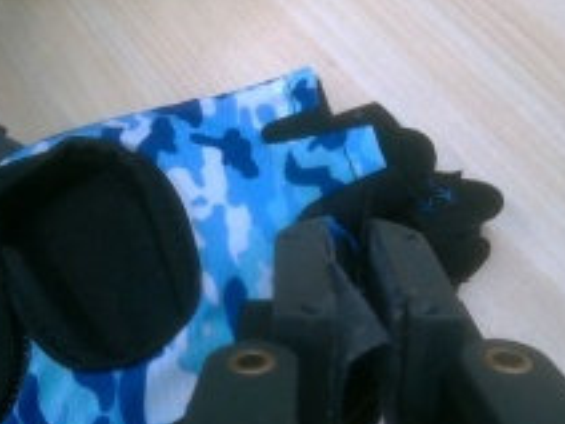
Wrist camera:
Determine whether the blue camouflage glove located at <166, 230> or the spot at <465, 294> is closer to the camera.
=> The blue camouflage glove located at <166, 230>.
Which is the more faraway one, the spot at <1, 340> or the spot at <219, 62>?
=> the spot at <219, 62>
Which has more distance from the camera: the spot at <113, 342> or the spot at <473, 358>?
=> It would be the spot at <113, 342>.
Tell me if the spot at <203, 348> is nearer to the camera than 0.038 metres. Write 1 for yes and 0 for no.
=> 0
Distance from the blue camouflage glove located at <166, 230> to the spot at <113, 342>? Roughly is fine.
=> Looks like 0.02 metres.
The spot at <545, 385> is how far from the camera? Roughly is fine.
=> That's 0.06 metres.
